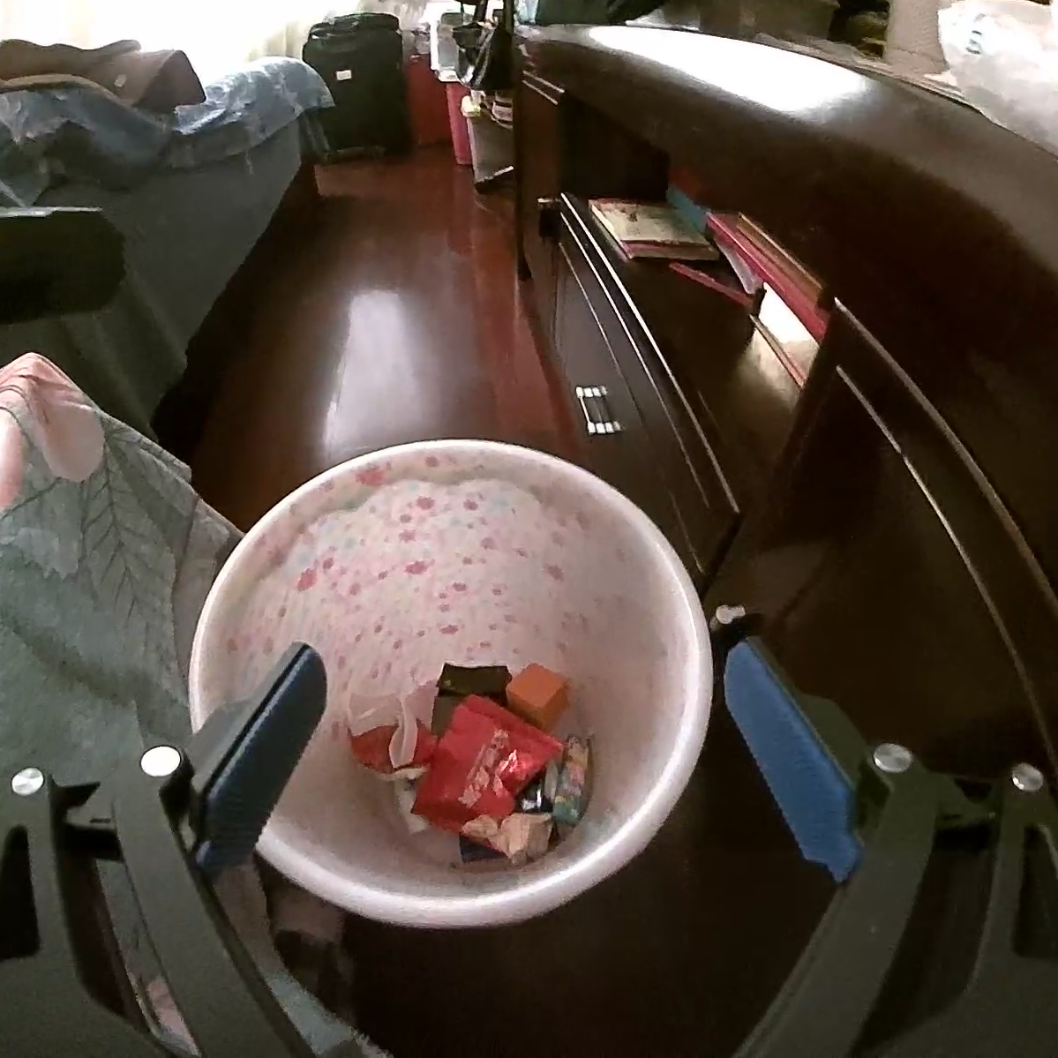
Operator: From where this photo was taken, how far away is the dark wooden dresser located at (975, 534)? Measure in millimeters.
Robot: 134mm
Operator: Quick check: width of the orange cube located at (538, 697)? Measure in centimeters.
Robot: 4.9cm
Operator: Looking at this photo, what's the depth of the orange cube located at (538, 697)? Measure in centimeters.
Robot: 39.7cm
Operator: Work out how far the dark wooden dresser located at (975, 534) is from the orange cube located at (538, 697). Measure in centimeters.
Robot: 33.0cm
